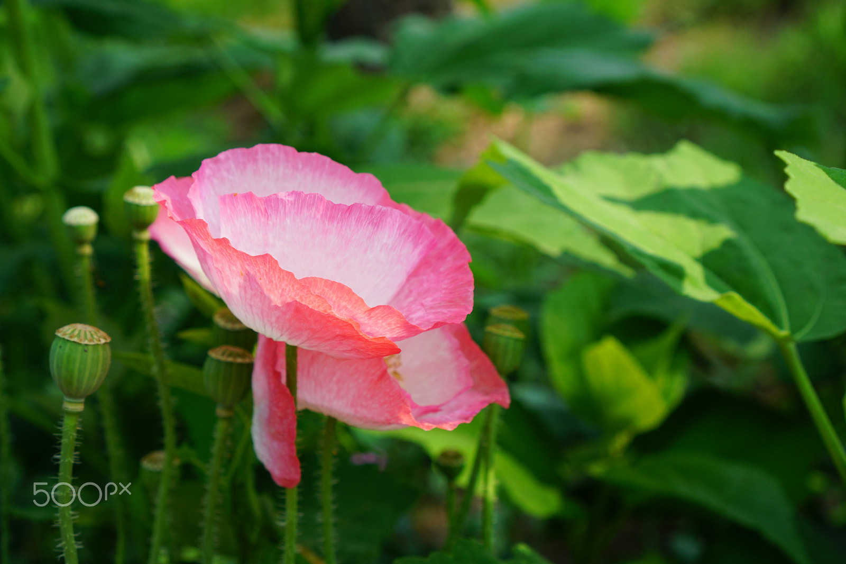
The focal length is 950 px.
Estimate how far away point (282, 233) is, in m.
0.181
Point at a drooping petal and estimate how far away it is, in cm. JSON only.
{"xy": [404, 383], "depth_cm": 20.7}
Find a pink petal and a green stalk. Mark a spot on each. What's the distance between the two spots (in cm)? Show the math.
Pink petal: at (320, 247), depth ~ 18.3 cm
Green stalk: at (67, 479), depth ~ 18.7 cm
Difference across the image ~ 6.8 cm
Depth difference = 18.7 - 18.3 = 0.4 cm
Total distance = sqrt(difference across the image**2 + depth difference**2) = sqrt(6.8**2 + 0.4**2) = 6.8 cm
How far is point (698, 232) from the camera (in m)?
0.273
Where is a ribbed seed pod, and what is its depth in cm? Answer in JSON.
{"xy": [80, 361], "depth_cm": 18.2}
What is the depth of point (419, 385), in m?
0.205
